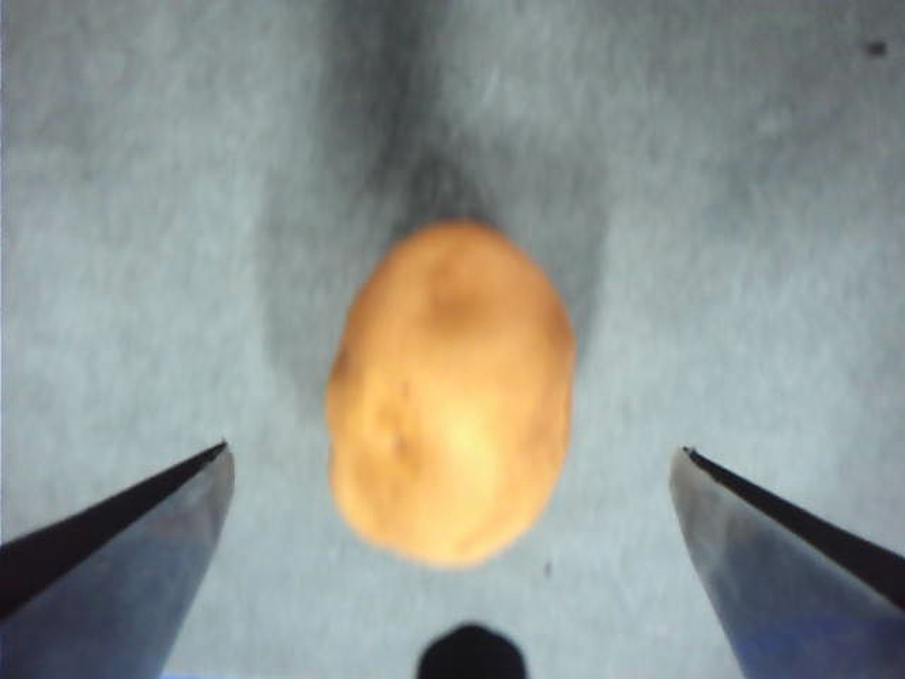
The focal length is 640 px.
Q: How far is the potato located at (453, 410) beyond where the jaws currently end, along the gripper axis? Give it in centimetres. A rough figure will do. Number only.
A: 1
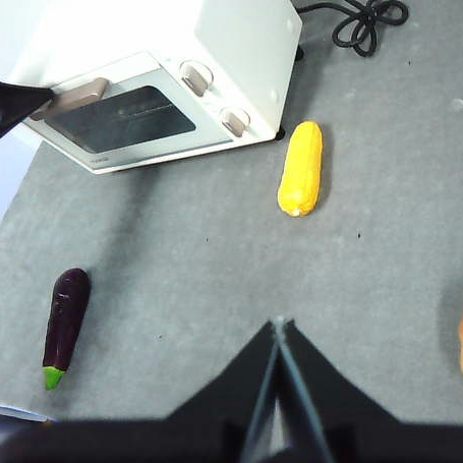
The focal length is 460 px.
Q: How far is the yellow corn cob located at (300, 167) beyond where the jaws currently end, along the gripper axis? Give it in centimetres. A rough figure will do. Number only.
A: 41
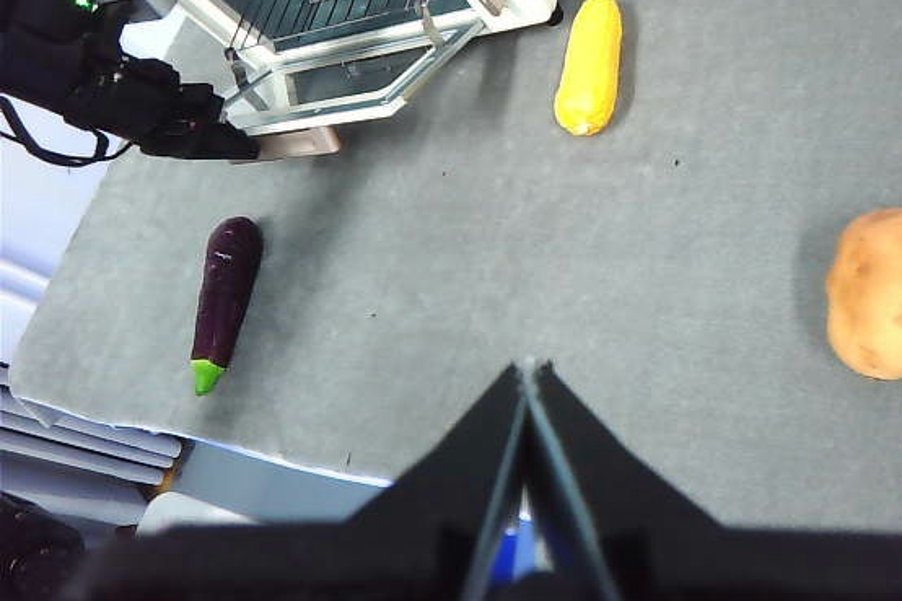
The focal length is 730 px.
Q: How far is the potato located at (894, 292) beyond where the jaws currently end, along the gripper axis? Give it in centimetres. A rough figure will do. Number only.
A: 21
